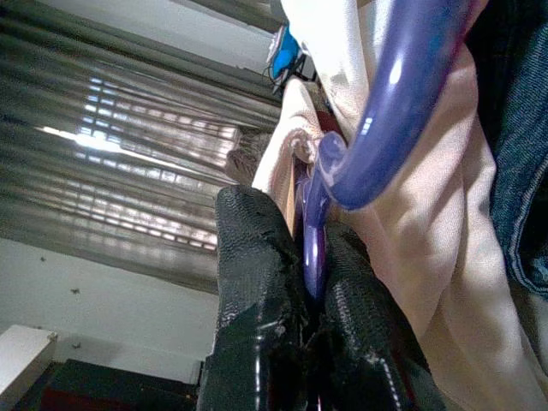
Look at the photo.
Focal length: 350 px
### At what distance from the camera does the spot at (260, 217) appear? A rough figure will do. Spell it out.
seventy-four millimetres

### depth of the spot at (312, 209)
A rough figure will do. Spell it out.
seventy-one millimetres

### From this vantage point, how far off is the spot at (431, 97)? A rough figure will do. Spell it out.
fifty-five millimetres

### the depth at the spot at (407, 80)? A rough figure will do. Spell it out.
fifty-four millimetres

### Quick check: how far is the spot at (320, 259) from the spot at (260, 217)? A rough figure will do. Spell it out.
fifteen millimetres

